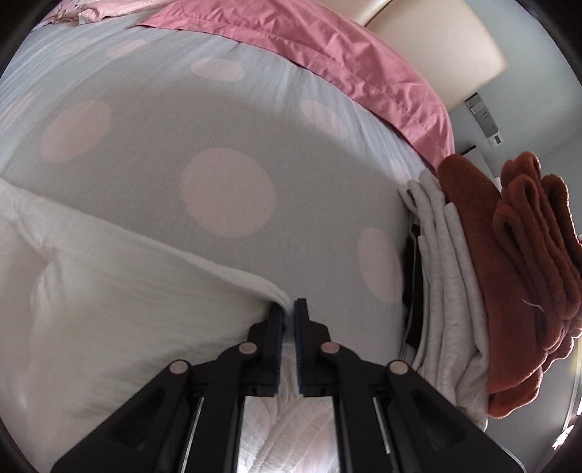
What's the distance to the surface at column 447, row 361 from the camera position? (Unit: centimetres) Around 12.2 cm
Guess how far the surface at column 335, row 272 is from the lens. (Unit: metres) Around 0.166 m
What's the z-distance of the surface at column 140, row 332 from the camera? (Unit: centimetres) Around 8.8 cm
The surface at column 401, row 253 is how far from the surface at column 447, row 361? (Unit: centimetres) Around 12.5 cm
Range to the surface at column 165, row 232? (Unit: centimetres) Around 11.8 cm
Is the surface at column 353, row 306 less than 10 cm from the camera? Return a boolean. False
